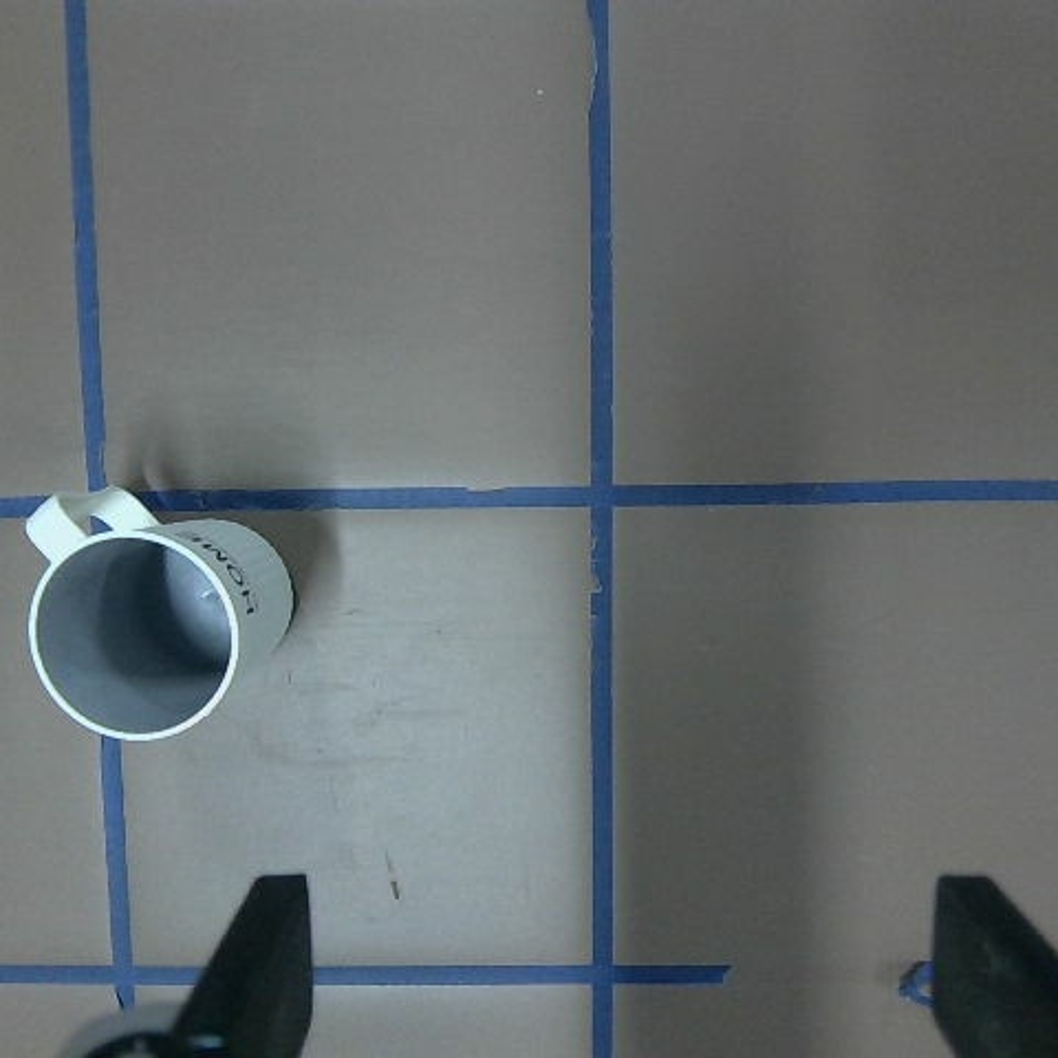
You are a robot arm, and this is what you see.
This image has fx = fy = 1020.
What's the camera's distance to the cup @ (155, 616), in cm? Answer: Looks like 49.4 centimeters.
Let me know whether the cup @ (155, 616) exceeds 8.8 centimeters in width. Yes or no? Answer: yes
